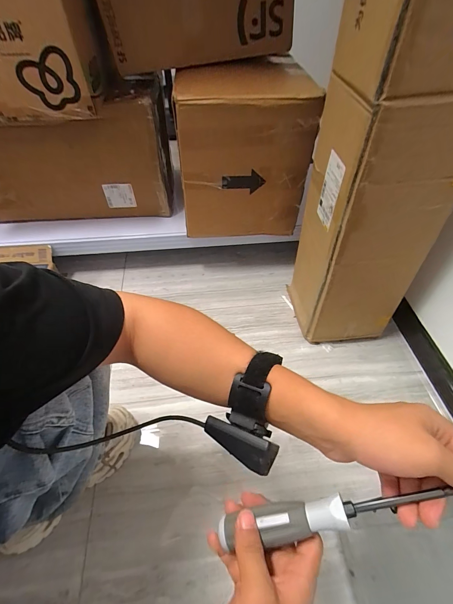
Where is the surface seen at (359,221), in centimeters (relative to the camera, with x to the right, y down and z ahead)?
(23.1, -14.0, 50.7)

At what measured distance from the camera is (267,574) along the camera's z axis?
21.7cm

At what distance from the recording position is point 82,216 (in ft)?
2.92

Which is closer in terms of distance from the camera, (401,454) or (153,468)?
(401,454)

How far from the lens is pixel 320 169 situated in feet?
2.00

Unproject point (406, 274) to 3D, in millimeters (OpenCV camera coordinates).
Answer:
(378, -58, 616)

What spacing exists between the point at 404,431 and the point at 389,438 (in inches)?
0.52

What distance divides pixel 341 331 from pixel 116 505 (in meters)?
0.62

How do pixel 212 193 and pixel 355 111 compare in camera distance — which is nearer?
pixel 355 111

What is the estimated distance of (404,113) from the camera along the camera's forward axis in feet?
1.27

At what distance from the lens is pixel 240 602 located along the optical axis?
7.95 inches

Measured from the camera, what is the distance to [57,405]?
0.30 meters

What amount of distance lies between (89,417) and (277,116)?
25.70 inches

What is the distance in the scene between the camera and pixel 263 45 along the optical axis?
0.68 m

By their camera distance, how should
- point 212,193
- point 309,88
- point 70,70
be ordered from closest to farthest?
point 70,70
point 309,88
point 212,193

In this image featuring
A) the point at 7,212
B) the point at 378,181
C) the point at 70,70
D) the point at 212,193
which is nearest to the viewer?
the point at 378,181

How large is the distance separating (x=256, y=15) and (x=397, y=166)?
50.4 cm

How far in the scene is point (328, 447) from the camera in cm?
24.3

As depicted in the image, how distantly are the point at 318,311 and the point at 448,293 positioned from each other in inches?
11.09

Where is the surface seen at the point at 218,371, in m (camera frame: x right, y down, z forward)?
(-0.008, 0.064, 0.271)

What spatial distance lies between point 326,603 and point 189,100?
928mm

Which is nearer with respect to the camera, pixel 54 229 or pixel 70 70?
pixel 70 70

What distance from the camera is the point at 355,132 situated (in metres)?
0.52
